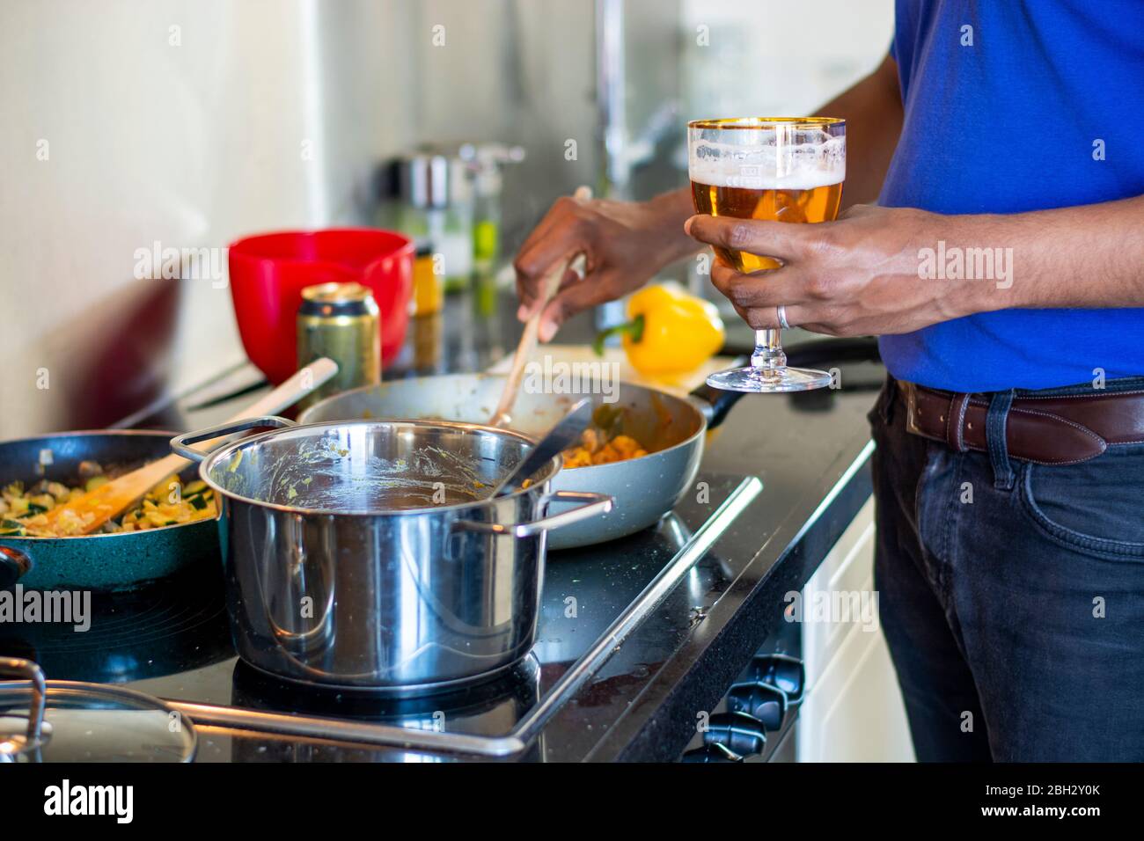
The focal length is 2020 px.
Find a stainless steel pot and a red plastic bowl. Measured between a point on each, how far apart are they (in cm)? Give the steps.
Stainless steel pot: at (381, 548), depth ≈ 117.3 cm
Red plastic bowl: at (312, 265), depth ≈ 177.2 cm
Offset in the image plane ≈ 24.2 cm
Depth offset = 177.2 − 117.3 = 59.9 cm
Distance = √(offset in the image plane² + depth offset²) = √(24.2² + 59.9²) = 64.6 cm
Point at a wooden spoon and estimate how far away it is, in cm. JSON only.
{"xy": [174, 464], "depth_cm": 145.2}
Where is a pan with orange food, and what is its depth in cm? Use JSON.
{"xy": [609, 453], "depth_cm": 155.9}
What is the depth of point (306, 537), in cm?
118.0
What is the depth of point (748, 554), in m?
1.438
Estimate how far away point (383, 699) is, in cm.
121.9
